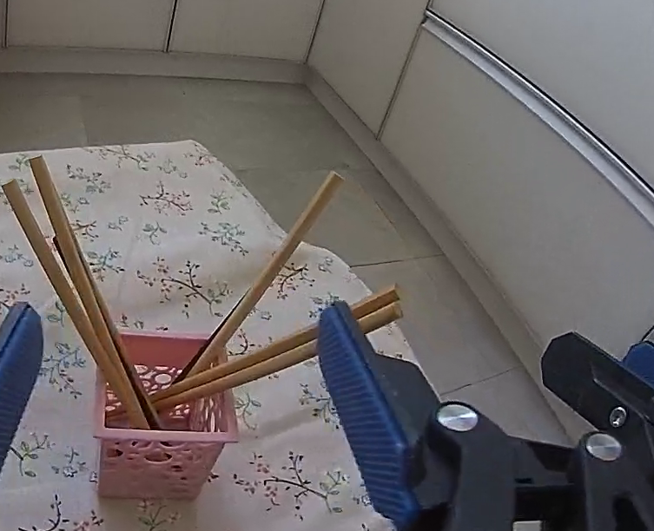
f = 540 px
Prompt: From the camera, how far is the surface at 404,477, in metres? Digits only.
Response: 0.089

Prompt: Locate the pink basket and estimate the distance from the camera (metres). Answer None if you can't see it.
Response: 167,438, 0.261 m

